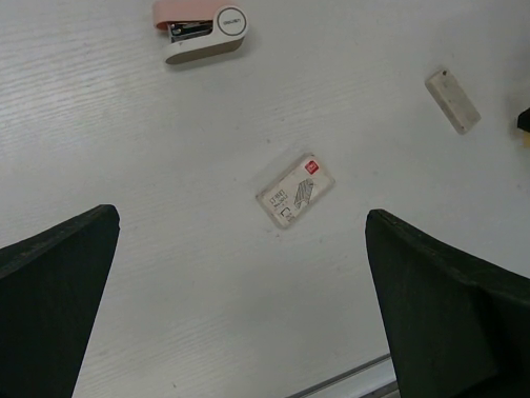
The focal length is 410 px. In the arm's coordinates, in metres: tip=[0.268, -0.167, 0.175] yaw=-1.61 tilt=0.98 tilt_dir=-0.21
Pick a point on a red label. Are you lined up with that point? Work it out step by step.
Red label: at (312, 166)
Where the gripper would land if it went straight down: (196, 208)
Offset right in the picture ≈ 0.086 m
Offset up in the picture ≈ 0.031 m
Picture right, in the arm's axes = (cos(yaw), sin(yaw)) = (cos(-1.61), sin(-1.61)) = (-0.039, -0.999)
Picture up, in the arm's axes = (-sin(yaw), cos(yaw)) = (0.999, -0.039)
Move = offset right × picture right + offset up × picture up = 0.086 × (-0.039, -0.999) + 0.031 × (0.999, -0.039) = (0.028, -0.087) m
Target = tip + move = (0.268, -0.167) + (0.028, -0.087) = (0.296, -0.254) m
Length of the move = √(0.028² + (-0.087)²) = 0.091 m
Lined up (within 0.02 m)? 0.091 ≥ 0.02, so no
